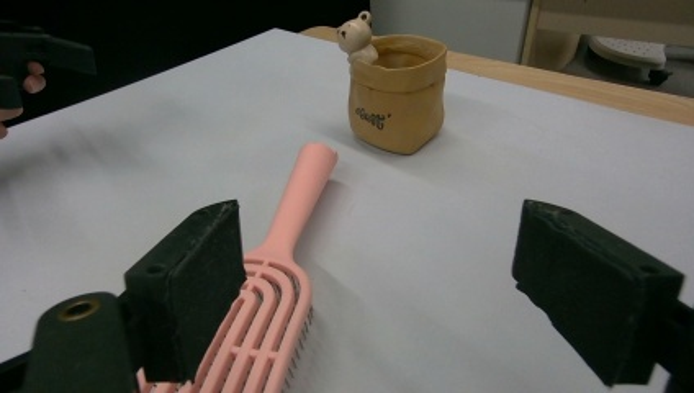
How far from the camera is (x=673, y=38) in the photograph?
1.047 metres

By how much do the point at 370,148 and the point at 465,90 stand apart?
0.458 ft

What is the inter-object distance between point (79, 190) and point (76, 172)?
0.037m

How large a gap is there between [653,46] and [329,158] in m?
1.856

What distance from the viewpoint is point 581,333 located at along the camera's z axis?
7.6cm

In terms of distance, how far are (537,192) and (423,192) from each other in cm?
8.0

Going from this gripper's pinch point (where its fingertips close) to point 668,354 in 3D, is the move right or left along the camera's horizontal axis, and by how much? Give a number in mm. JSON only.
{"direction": "right", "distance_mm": 49}

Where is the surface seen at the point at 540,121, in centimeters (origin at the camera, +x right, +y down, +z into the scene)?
(17.4, -6.6, 31.8)

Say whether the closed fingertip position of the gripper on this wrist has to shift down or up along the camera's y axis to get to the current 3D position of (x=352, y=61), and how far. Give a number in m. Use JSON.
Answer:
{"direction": "up", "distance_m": 0.112}

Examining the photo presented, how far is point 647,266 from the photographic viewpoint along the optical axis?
6.5cm

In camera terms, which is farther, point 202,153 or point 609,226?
point 202,153

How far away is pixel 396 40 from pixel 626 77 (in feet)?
5.566

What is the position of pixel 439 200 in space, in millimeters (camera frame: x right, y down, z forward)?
(67, 3, 258)

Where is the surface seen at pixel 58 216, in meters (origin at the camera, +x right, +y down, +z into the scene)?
(-0.249, 0.018, 0.304)

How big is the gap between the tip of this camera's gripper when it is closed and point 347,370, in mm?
102

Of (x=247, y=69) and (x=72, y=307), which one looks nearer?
(x=72, y=307)

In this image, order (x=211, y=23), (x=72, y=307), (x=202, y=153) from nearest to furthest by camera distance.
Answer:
(x=72, y=307)
(x=202, y=153)
(x=211, y=23)

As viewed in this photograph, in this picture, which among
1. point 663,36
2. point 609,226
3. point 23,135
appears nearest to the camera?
point 609,226

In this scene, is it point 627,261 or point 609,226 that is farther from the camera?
point 609,226

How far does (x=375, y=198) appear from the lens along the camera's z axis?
0.881 ft

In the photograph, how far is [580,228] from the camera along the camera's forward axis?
0.079m

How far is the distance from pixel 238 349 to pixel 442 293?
0.112 metres

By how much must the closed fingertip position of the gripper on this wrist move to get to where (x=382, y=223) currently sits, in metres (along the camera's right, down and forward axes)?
(0.016, 0.013, 0.136)

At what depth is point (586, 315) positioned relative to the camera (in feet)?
0.243

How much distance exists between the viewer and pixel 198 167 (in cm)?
33.3

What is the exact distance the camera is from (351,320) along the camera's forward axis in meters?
0.196

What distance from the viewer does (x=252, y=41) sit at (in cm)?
62.0
